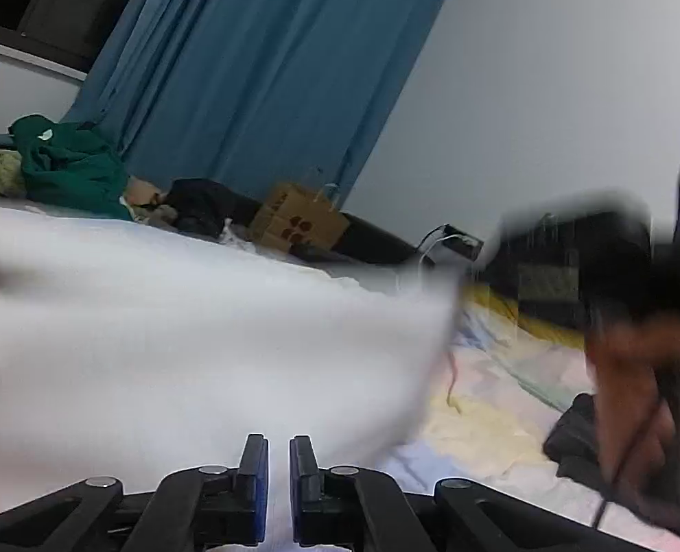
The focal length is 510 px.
Of point (395, 179) and point (210, 135), which has the smaller depth?
=> Point (210, 135), I think.
Which of the two, point (58, 139) or point (576, 50), is further from the camera?
=> Point (576, 50), it's more distant.
From where this photo was taken, how far away is point (314, 171)?
=> I'd estimate 217 centimetres.
So how far away from us is point (437, 192) in this picture?
=> 204 centimetres, roughly.
